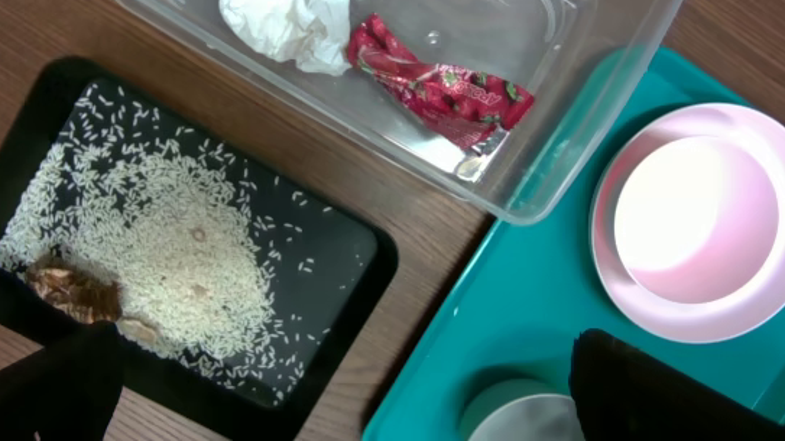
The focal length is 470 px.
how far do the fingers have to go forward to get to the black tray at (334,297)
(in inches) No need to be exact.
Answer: About 9 inches along the axis.
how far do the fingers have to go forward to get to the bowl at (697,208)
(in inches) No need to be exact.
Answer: About 10 inches along the axis.
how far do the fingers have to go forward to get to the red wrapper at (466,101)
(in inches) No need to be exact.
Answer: About 9 inches along the axis.
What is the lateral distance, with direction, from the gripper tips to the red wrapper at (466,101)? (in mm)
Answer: Best guess: 76 millimeters to the right.
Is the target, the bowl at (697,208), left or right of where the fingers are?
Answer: Right, that's it.
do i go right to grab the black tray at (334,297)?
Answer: Nope.
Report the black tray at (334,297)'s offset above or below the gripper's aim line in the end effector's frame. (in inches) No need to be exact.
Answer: Move the gripper 7 inches down.
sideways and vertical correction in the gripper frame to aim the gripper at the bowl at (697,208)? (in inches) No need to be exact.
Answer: You'd move 11 inches to the right and 4 inches down.
